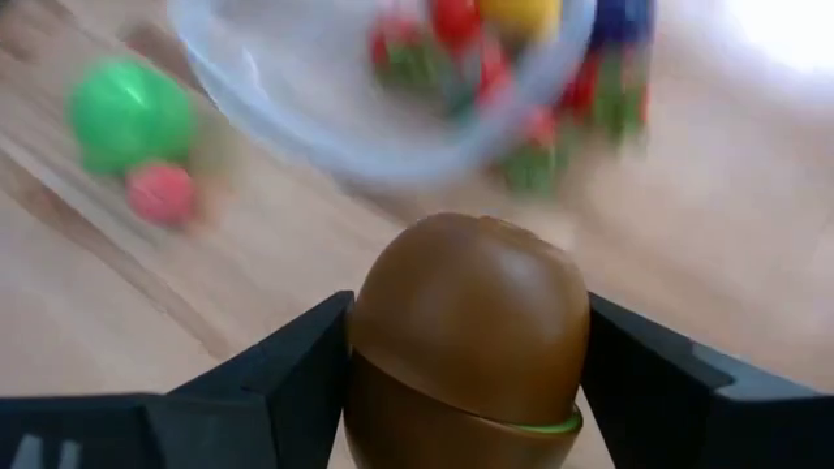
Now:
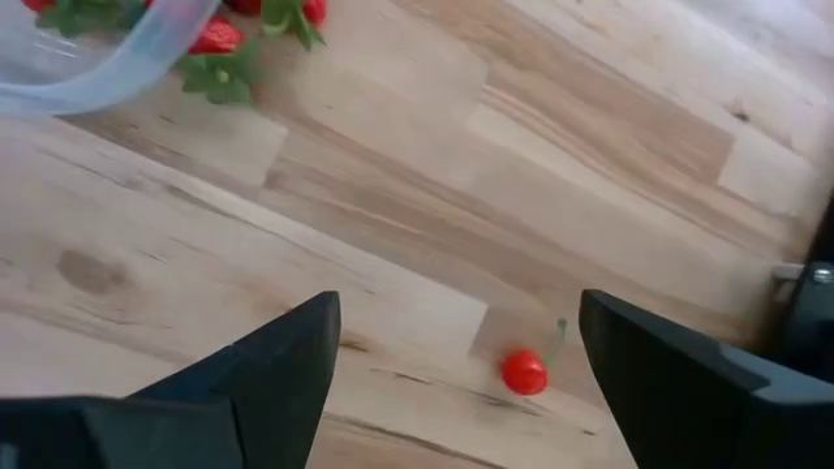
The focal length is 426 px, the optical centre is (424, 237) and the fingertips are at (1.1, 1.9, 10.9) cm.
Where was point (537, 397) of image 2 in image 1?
out of view
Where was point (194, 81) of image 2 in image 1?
[499, 165]
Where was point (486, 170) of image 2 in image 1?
out of view
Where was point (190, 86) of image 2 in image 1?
[494, 170]
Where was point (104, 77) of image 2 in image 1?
[431, 152]
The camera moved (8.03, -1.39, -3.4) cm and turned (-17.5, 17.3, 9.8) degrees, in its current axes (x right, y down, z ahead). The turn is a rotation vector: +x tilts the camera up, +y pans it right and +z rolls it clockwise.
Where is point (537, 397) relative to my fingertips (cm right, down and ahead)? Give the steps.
Match in image 1: out of view, so can't triangulate
Depth by eye ≈ 25.6 cm
Right of the camera = (x - centre x) · depth / focal length = (537 - 424) · 25.6 / 426 = 6.8 cm
Down from the camera = (y - centre y) · depth / focal length = (397 - 237) · 25.6 / 426 = 9.6 cm
Offset = (right, down, depth) - fingertips = (6.8, 9.6, 25.6) - (1.1, 1.9, 10.9) = (5.7, 7.7, 14.7) cm
Between the fingers? no
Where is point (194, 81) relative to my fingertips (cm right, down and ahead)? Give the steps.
Match in image 1: (499, 165)
Lens distortion: small
With the camera's turn undone = (499, 165) rotated by (17.5, -17.3, -9.8) degrees = (343, 17)
Parallax in x = 343 - 194 = 149 px
Pixels from centre = 343 - 424 = -81 px
Depth = (focal length · move right - pixels from centre · move ahead) / parallax = (426 · 8.03 - (-81) · (-3.4)) / 149 = (3420.78 - 275.4) / 149 = 3145.38 / 149 = 21.1 cm
Right of the camera ≈ -11.6 cm
Down from the camera ≈ -7.8 cm
Offset = (right, down, depth) - fingertips = (-11.6, -7.8, 21.1) - (1.1, 1.9, 10.9) = (-12.7, -9.7, 10.2) cm
Between the fingers? no
